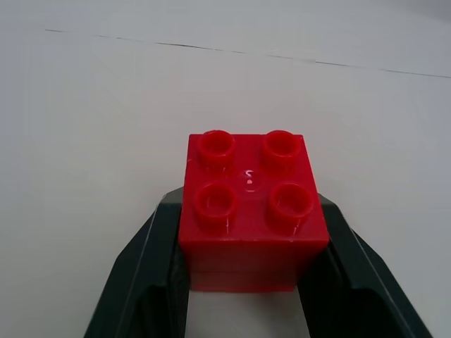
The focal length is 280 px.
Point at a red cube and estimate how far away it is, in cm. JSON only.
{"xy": [252, 232], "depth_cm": 6.1}
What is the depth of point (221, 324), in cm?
8.0
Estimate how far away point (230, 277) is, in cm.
7.5
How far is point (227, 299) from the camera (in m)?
0.083
